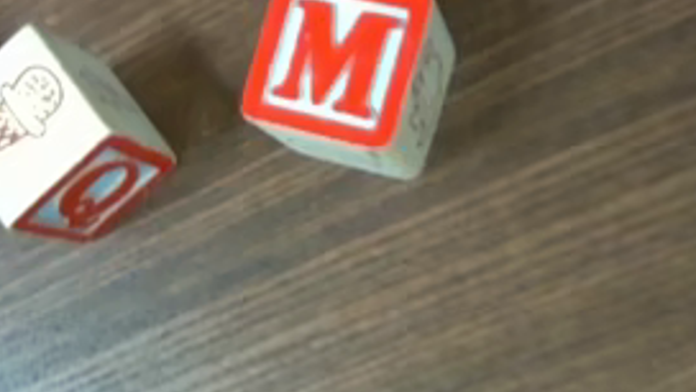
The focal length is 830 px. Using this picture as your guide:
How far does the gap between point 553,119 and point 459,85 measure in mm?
21

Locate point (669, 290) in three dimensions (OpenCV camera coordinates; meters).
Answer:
(0.064, 0.019, 0.161)

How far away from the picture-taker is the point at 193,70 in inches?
7.75

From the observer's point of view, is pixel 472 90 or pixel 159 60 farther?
pixel 159 60

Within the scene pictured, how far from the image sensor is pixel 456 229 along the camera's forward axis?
0.17 meters

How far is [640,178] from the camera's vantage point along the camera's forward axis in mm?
166

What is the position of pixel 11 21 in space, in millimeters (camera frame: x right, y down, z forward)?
(-82, -42, 212)

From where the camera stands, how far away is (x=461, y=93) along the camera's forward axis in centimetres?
17.8

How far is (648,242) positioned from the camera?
0.16 metres

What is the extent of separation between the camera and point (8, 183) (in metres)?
0.17

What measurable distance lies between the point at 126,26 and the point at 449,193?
8.7 centimetres

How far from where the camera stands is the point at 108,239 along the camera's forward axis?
0.643 feet

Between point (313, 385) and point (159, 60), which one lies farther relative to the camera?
point (159, 60)

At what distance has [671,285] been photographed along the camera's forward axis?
161 mm

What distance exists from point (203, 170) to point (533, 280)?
0.08 meters

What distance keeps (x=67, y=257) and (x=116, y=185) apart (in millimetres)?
27

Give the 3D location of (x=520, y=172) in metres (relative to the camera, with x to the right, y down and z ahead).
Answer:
(0.036, -0.005, 0.173)

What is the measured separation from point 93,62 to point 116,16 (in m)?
0.02

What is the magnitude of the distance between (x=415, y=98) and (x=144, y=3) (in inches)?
3.17

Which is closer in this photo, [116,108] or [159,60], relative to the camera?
[116,108]

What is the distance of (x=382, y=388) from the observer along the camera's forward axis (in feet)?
0.57
